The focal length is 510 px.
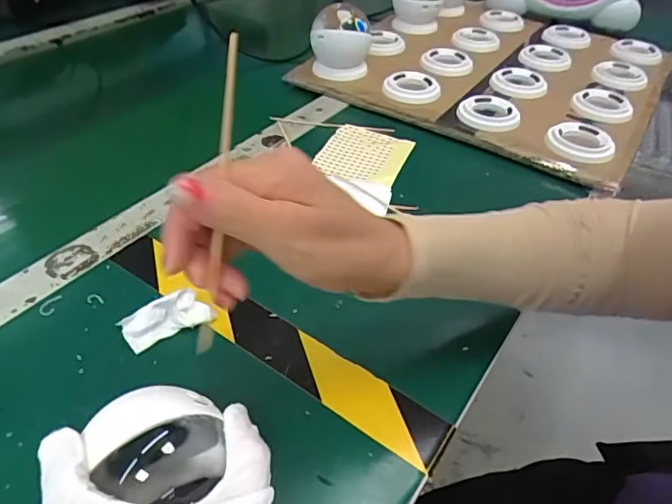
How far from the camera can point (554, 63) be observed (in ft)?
2.453

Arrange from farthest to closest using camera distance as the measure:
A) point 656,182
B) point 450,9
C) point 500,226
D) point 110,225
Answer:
point 656,182 > point 450,9 > point 110,225 > point 500,226

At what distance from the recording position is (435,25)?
0.890m

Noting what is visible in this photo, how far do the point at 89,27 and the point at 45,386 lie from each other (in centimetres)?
70.9

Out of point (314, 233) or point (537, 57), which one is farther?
point (537, 57)

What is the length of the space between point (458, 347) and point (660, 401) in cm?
126.9

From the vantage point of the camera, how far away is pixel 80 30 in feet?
2.696

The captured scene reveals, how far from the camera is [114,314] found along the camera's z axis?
1.232 feet

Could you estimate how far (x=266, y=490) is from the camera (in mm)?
238

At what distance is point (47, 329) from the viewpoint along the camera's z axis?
0.364m

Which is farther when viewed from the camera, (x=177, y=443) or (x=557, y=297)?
(x=557, y=297)

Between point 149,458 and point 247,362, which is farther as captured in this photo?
point 247,362

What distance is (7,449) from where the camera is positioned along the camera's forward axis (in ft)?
0.989

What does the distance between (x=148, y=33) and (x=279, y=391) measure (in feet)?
2.752

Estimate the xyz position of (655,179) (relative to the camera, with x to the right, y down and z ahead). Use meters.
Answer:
(1.452, -0.330, 2.300)

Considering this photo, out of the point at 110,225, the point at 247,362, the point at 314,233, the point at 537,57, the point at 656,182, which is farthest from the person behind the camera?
the point at 656,182

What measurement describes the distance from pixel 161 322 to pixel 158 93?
2.437 feet

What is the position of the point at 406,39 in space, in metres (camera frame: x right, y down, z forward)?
(0.114, -0.341, 0.815)

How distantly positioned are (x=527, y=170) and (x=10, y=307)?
0.506m

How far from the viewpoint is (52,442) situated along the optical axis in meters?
0.228

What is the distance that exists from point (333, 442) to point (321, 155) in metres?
0.331

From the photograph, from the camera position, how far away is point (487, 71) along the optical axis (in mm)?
738

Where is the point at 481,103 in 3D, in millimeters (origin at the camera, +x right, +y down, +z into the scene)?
(178, -182, 623)
